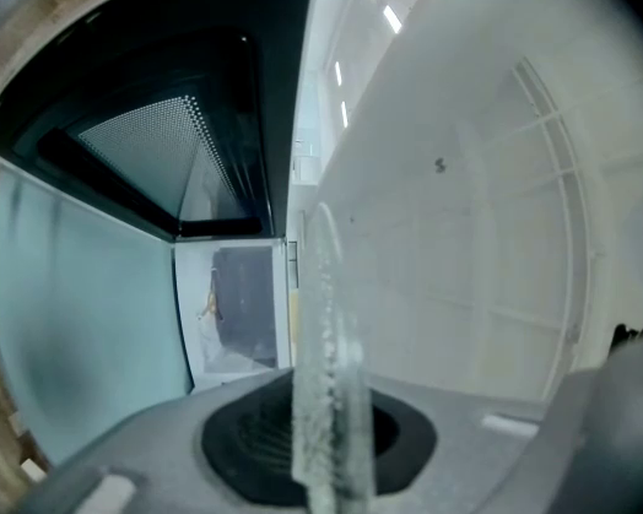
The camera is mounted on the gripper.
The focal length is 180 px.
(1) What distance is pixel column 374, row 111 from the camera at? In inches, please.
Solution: ~103.3in.
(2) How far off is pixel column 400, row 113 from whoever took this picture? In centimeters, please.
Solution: ~246.7cm.
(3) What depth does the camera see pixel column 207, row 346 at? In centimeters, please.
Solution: ~33.9cm.
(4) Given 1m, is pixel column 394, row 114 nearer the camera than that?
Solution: No.
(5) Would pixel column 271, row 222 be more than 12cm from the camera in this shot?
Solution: Yes.
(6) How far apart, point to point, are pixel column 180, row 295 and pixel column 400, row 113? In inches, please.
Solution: ~139.0in.
